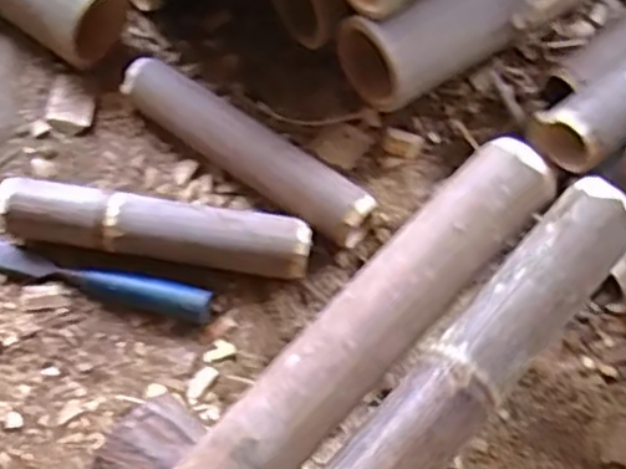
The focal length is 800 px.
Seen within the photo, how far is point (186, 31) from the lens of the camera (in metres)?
0.747

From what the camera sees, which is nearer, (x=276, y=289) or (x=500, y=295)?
(x=500, y=295)

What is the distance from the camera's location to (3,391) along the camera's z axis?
60.9 centimetres

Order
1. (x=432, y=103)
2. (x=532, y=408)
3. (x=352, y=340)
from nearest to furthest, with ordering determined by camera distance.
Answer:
1. (x=352, y=340)
2. (x=532, y=408)
3. (x=432, y=103)

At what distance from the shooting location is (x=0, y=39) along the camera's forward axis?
0.727m

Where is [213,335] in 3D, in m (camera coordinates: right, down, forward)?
(-0.078, 0.079, 0.626)

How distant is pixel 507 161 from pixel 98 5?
0.374 metres

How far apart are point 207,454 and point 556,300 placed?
0.238 metres

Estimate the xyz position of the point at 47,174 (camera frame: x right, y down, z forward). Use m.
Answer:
(-0.224, -0.051, 0.678)

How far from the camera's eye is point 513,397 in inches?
24.03

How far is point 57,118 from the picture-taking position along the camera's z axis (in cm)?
69.5

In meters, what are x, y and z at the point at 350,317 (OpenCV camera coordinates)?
(0.024, 0.053, 0.501)

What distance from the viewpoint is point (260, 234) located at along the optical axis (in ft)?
1.984

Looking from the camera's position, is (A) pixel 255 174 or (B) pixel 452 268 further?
(A) pixel 255 174

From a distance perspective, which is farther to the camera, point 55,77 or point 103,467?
point 55,77

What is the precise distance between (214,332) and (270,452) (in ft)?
0.554

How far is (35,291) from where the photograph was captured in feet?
2.086

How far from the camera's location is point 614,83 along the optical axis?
0.621 meters

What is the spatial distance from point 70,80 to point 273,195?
225 mm

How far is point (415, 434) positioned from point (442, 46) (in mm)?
308

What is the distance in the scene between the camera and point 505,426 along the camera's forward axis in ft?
1.980

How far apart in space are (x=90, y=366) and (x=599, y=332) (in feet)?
1.323

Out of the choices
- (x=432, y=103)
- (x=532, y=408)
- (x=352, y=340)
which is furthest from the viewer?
(x=432, y=103)
